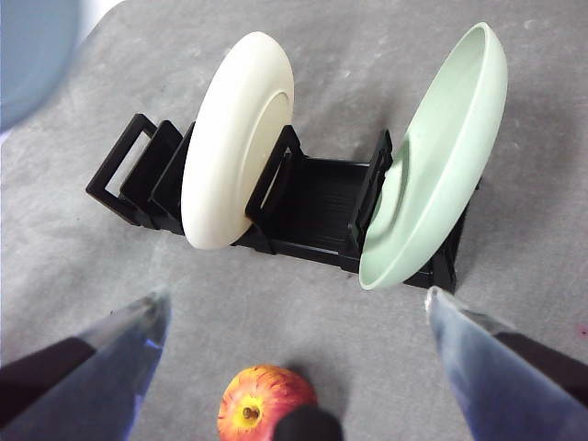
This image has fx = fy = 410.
- Range to the apple at column 265, row 403, in inches? Just the number.
= 11.6
- In this image, is the spot at column 442, row 74 over 7 inches away from the camera? Write 1 for yes and 0 for no.
= 1
- Which has more distance from the camera: the spot at column 209, row 371 or the spot at column 309, row 110?
= spot at column 309, row 110
- I'd like the distance from the camera to the spot at column 231, row 213. Use inches. Just the number.
= 13.6
- Would you say the spot at column 61, row 105 or the spot at column 23, row 233 is farther from the camera?
= spot at column 61, row 105
- Can you tell how far the spot at column 271, row 243 is from the camera, in inches? Just the number.
= 16.4
